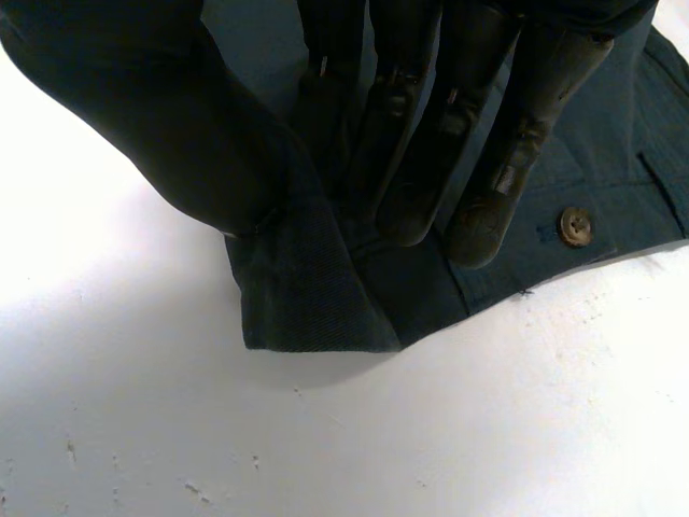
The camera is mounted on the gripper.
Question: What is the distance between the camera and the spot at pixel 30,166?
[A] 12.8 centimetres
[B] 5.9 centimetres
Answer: A

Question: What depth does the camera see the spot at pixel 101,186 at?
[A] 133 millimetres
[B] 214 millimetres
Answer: A

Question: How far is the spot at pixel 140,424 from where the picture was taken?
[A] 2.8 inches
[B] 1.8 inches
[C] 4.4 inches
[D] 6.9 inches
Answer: C

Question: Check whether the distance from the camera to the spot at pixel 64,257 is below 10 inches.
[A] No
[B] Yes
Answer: B

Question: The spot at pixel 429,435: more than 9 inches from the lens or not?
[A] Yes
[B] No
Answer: B

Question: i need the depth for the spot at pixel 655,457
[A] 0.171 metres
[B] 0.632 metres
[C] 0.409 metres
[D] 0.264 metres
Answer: A

